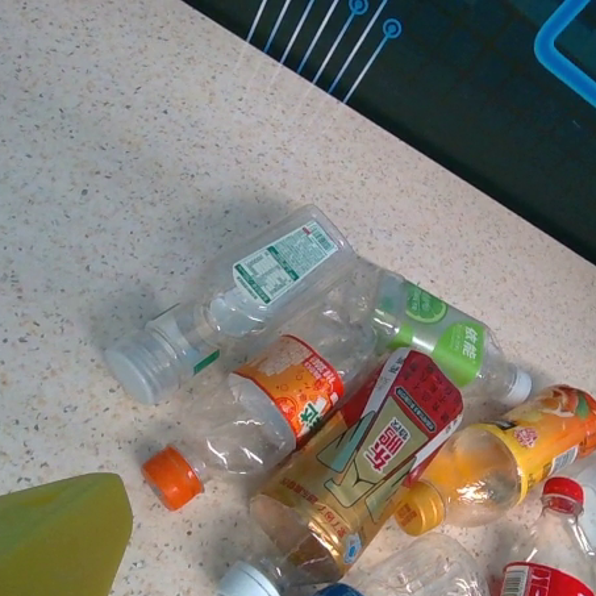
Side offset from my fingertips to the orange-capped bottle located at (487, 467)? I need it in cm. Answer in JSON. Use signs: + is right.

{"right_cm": 7.0}

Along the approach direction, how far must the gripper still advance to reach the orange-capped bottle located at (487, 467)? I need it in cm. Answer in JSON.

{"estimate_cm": 19.1}

